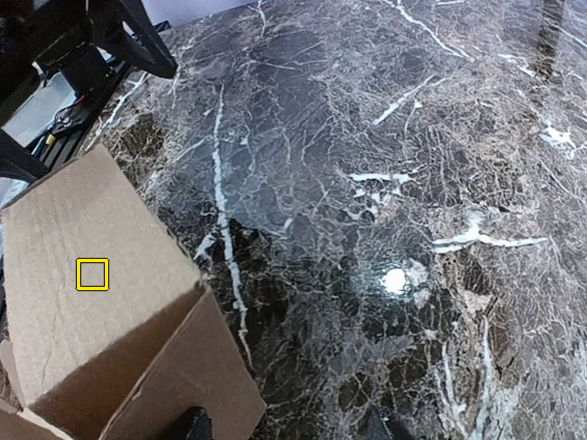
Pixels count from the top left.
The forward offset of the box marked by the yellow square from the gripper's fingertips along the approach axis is 1.6 centimetres.
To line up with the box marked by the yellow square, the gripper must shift left.
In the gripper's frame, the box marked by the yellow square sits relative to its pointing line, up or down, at 4.0 centimetres up.
